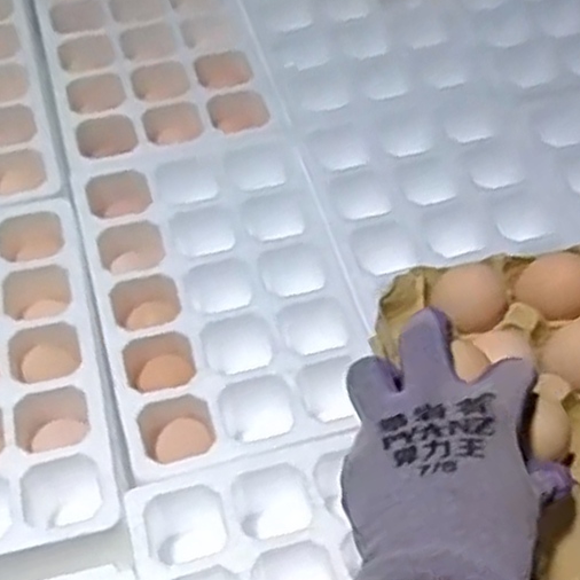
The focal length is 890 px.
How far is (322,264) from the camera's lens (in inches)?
27.78

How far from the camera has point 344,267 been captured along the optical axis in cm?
68.6

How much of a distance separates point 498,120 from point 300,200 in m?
0.195

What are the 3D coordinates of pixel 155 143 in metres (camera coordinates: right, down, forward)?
(-0.113, -0.120, 0.784)

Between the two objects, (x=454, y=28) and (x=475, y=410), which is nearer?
(x=475, y=410)

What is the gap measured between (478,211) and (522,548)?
1.461ft

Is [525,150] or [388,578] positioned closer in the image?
[388,578]

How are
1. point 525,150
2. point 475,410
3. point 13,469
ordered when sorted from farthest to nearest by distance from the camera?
point 525,150 → point 13,469 → point 475,410

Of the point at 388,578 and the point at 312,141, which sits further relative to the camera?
the point at 312,141

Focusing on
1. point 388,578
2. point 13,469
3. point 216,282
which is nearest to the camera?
point 388,578

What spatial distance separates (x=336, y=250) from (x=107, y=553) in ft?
0.958

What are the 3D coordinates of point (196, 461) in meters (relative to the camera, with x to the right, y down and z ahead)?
(-0.060, 0.112, 0.568)

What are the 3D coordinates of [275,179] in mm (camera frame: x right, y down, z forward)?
(-11, -88, 752)

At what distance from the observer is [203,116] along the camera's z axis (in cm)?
80.4

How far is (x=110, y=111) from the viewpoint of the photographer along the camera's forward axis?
2.644 feet

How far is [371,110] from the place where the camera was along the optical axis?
0.812 m

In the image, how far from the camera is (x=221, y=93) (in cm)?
82.2

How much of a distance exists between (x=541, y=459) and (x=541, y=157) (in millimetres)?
428

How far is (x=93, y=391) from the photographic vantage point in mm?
606

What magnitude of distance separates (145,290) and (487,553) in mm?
424

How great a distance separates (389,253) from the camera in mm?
695

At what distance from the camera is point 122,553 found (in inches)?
20.90

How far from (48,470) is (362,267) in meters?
0.273
